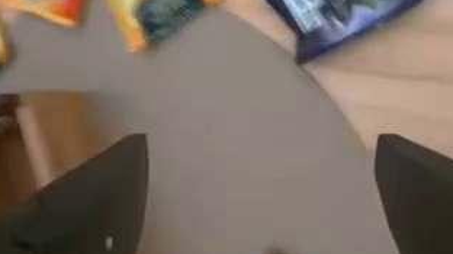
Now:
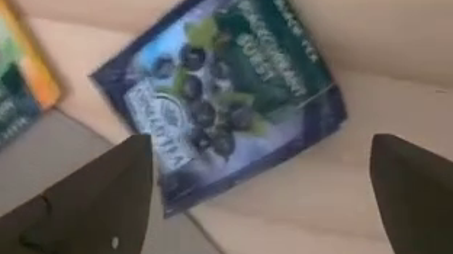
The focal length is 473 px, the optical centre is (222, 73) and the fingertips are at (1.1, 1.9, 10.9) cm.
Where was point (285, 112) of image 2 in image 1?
out of view
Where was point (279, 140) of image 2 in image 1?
[383, 9]
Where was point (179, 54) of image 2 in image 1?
out of view
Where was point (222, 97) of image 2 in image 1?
out of view
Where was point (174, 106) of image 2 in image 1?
out of view
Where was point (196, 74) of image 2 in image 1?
out of view
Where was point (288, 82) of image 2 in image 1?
out of view
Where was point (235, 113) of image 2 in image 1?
out of view
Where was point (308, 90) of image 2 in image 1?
out of view
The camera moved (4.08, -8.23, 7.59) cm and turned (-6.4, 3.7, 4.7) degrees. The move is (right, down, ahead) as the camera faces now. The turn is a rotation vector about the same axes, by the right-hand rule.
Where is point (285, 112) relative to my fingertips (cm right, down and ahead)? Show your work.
Match in image 1: out of view, so can't triangulate
Depth by eye ≈ 14.6 cm
Right of the camera = (x − centre x) × depth ÷ focal length = (285 − 222) × 14.6 ÷ 473 = 1.9 cm
Down from the camera = (y − centre y) × depth ÷ focal length = (112 − 73) × 14.6 ÷ 473 = 1.2 cm
From the fingertips = (right, down, depth) − fingertips = (1.9, 1.2, 14.6) − (1.1, 1.9, 10.9) = (0.8, -0.7, 3.7) cm
Is that point where the fingertips would close? no
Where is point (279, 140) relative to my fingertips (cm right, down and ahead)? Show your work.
Match in image 1: (383, 9)
Lens distortion: small
With the camera's turn undone = (383, 9) rotated by (6.4, -3.7, -4.7) degrees = (345, -56)
Disparity in y = -56 − 140 = -196 px
Pixels from centre = -56 − 73 = -129 px
Depth = (focal length × move down − pixels from centre × move ahead) ÷ disparity = (473 × (-8.23) − (-129) × 7.59) ÷ (-196) = (-3892.79 − (-979.11)) ÷ (-196) = -2913.68 ÷ (-196) = 14.9 cm
Right of the camera = (x − centre x) × depth ÷ focal length = (279 − 222) × 14.9 ÷ 473 = 1.8 cm
Down from the camera = (y − centre y) × depth ÷ focal length = (140 − 73) × 14.9 ÷ 473 = 2.1 cm
From the fingertips = (right, down, depth) − fingertips = (1.8, 2.1, 14.9) − (1.1, 1.9, 10.9) = (0.7, 0.2, 4.0) cm
Is that point where the fingertips would close? no
